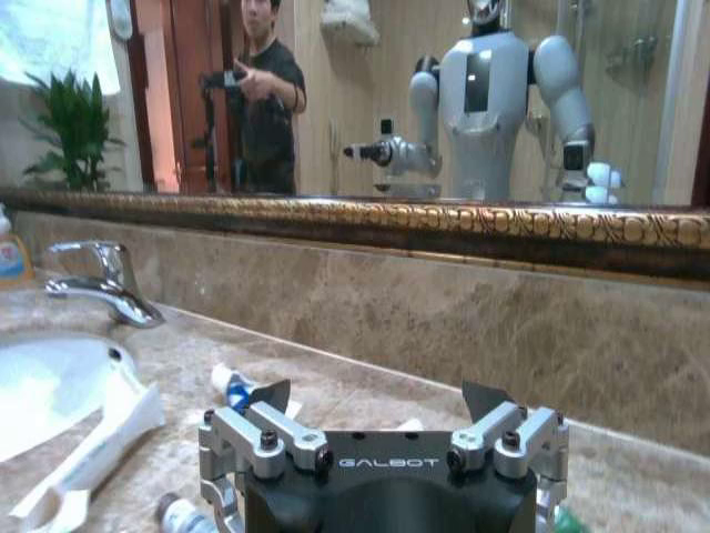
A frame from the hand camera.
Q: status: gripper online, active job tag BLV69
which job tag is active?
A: BLV69
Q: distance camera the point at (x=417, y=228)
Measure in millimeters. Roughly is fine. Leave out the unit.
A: 448
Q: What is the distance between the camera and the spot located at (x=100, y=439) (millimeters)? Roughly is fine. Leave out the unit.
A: 340
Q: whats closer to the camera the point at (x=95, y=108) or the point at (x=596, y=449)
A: point at (x=596, y=449)
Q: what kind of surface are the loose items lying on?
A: brownish marble-look counter
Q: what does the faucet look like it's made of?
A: shiny chrome metal
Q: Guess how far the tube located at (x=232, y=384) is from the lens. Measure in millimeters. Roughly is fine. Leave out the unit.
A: 447
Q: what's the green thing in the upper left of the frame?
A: It's a leafy green plant.
